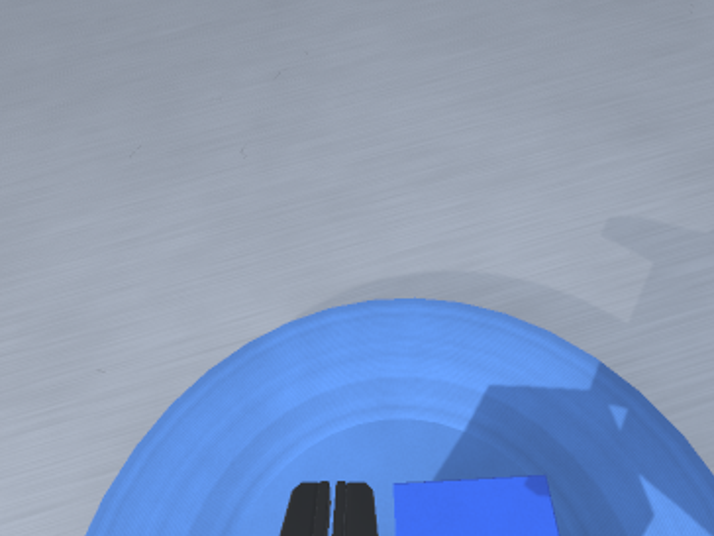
Operator: Pixel (257, 462) is how far from the camera? Report lengths in cm.
Robot: 19.2cm
Operator: What's the z-distance of the plate at (410, 425) from the camera? Report lengths in cm.
Robot: 19.5cm
Operator: What is the distance between the camera and pixel (442, 346)? Report lengths in cm.
Robot: 20.1cm
